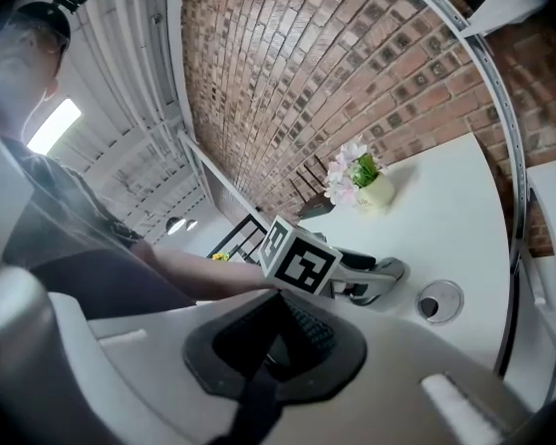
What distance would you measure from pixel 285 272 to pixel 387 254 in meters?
0.23

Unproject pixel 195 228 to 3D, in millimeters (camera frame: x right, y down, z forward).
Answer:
(-2323, 196, 3953)

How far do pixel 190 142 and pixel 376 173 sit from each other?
2.29m

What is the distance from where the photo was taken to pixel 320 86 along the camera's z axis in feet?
1.51

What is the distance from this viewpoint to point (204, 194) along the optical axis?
4.17 metres

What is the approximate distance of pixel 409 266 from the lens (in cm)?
19.9

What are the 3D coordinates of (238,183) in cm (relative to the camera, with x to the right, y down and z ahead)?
(-56.3, -55.9, 205.9)

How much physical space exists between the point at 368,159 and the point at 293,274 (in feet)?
1.16

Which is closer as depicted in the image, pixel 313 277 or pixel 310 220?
pixel 313 277

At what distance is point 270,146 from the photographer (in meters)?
0.99

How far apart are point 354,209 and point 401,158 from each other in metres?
0.29

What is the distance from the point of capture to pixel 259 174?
1421mm

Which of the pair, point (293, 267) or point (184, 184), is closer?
point (293, 267)

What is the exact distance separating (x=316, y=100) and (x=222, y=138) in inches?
47.06

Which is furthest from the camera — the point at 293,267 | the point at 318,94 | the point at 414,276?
the point at 318,94

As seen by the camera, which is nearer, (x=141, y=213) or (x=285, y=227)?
(x=285, y=227)

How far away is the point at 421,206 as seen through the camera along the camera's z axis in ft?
0.83

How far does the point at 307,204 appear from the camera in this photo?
853mm

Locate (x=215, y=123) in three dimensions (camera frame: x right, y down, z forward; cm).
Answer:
(-62.1, -97.1, 124.9)

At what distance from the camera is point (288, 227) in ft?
0.53

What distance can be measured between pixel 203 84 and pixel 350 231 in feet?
4.92

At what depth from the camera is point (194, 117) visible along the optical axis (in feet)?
4.78

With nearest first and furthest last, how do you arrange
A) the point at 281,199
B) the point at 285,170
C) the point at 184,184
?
the point at 285,170
the point at 281,199
the point at 184,184
